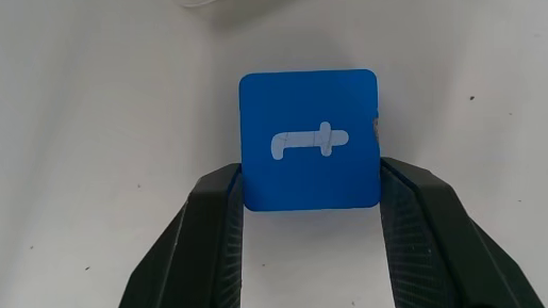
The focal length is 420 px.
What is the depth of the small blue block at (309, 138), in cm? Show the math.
Actual size ≈ 3.0 cm
Edge pixels: (307, 71), (312, 209)
Size in pixels = √((312 - 307)² + (209 - 71)²) = 138 px
Distance = focal length · actual size / size in pixels = 420 · 3.0 / 138 = 9.1 cm
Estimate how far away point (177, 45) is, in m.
0.109
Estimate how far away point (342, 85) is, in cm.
9.4
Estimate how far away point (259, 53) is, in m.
0.109
